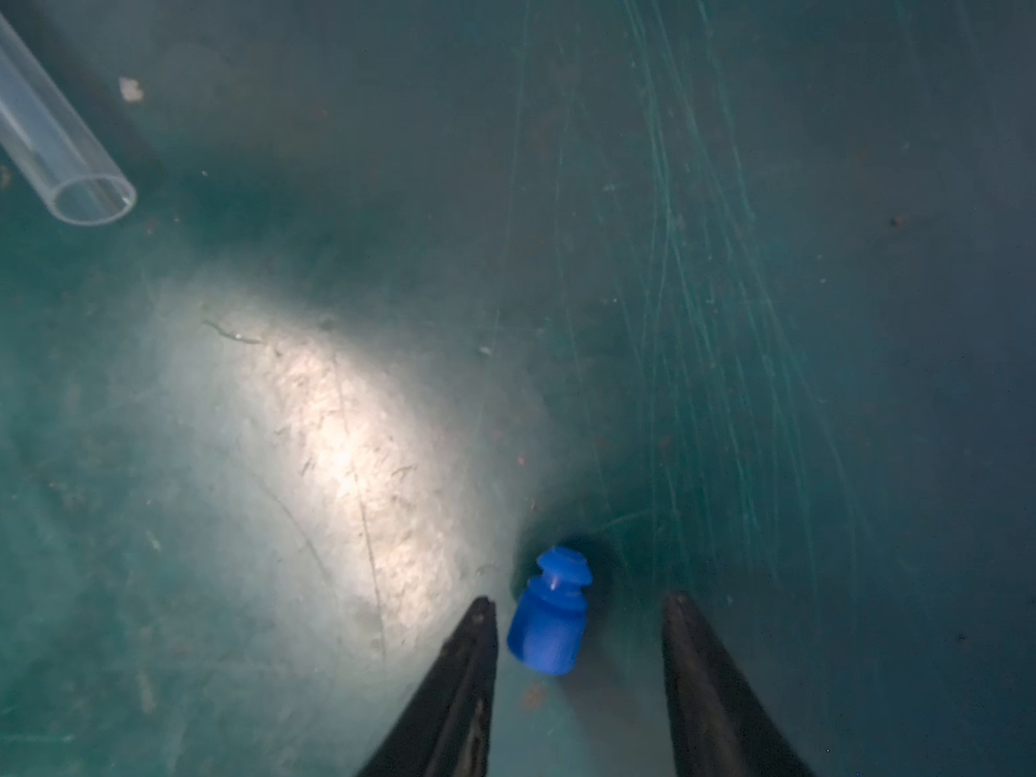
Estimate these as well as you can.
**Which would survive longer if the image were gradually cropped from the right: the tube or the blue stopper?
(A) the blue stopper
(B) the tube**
(B) the tube

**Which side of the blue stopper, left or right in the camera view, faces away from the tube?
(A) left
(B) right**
(B) right

